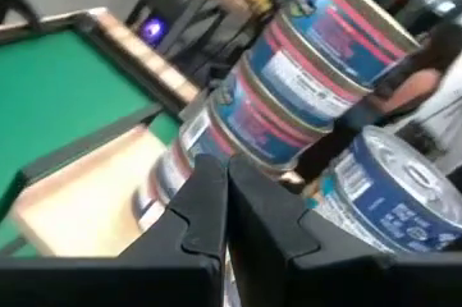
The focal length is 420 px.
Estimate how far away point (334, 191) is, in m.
0.269
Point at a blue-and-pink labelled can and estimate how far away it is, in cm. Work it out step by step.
Location: (311, 87)
Opposite edges: (256, 41), (343, 112)
Apparent size = √((343 − 256)² + (112 − 41)²) = 112 px
Physical size ≈ 7.7 cm
Distance from the camera = focal length × physical size / apparent size = 420 × 7.7 / 112 = 28.9 cm
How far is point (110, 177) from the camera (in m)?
0.380
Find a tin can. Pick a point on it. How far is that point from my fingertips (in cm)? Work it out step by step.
Where the fingertips would meet: pixel (221, 178), depth ≈ 11.0 cm
Tin can: pixel (362, 41), depth ≈ 25.1 cm
Forward = object depth − fingertip depth = 25.1 − 11.0 = 14.1 cm
Right of the fingertips ≈ 9.9 cm
Down from the fingertips ≈ -5.8 cm
Distance = √(forward² + right² + down²) = √(14.1² + 9.9² + (-5.8)²) = 18.2 cm
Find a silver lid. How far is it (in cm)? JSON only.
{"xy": [414, 172], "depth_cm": 26.9}
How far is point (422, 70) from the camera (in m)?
2.148
